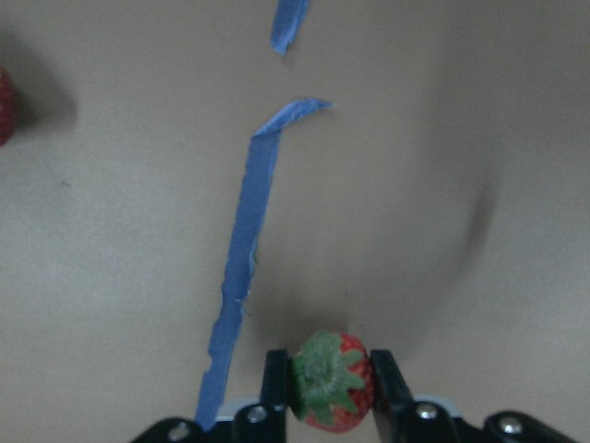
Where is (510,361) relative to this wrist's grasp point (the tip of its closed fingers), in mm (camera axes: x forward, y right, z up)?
(11, 73, 2)

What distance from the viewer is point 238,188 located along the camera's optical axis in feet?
0.474

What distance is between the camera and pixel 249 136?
0.463 feet

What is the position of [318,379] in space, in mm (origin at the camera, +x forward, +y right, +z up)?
(138, 7, -50)

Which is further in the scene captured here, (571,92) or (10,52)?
(571,92)

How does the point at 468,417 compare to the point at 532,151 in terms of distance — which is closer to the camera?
the point at 532,151

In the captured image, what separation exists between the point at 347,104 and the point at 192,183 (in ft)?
0.189

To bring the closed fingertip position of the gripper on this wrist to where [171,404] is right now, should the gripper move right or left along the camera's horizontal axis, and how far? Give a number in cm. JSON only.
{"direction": "left", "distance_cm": 5.9}

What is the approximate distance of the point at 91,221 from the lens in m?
0.142

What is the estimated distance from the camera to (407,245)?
0.510ft

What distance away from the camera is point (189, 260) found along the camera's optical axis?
0.148 meters

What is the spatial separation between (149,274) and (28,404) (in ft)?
0.219

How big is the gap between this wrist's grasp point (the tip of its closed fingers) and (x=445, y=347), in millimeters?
47

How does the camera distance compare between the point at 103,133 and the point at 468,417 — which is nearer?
the point at 103,133

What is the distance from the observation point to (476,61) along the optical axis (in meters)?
0.144

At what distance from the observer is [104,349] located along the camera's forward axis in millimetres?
152

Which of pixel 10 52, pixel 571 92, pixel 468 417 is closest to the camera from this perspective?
pixel 10 52

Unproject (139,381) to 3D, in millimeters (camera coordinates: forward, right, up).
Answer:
(156, -57, -58)

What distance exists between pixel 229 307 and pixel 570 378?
14.3 cm

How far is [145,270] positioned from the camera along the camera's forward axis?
5.80 inches

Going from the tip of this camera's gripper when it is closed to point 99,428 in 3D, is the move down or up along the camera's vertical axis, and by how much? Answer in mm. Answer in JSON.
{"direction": "down", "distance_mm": 19}

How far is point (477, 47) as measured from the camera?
14.3 centimetres

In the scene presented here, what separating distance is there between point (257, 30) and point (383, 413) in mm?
127

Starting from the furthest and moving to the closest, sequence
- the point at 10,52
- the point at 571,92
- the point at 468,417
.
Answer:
the point at 468,417 → the point at 571,92 → the point at 10,52

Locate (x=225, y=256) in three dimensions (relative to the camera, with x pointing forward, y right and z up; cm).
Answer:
(14.9, -2.5, -1.1)

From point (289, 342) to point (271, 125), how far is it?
0.079m

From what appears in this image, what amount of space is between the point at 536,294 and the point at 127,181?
0.513ft
